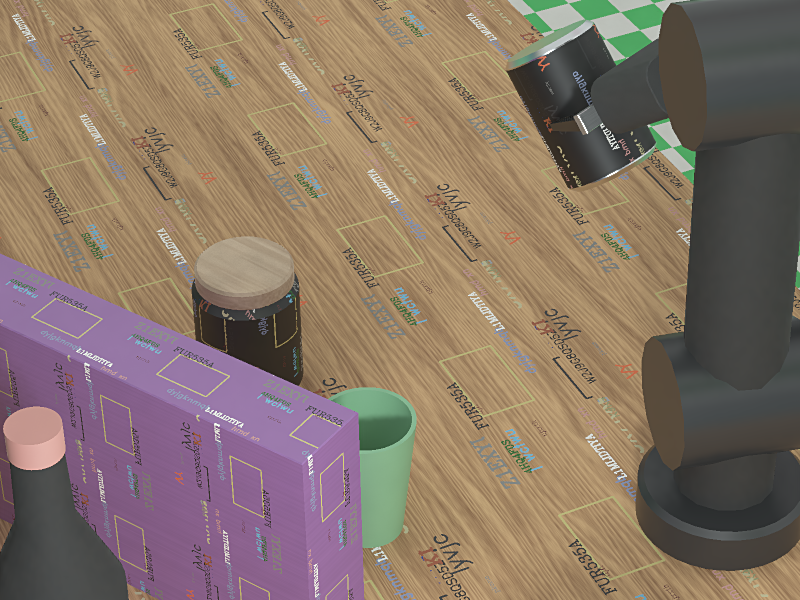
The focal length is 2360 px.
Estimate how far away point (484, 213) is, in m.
1.856
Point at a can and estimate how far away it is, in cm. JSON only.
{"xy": [565, 92], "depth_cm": 172.0}
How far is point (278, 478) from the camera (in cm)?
137.8
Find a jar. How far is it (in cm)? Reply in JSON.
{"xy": [250, 305], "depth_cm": 161.3}
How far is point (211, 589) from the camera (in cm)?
148.1
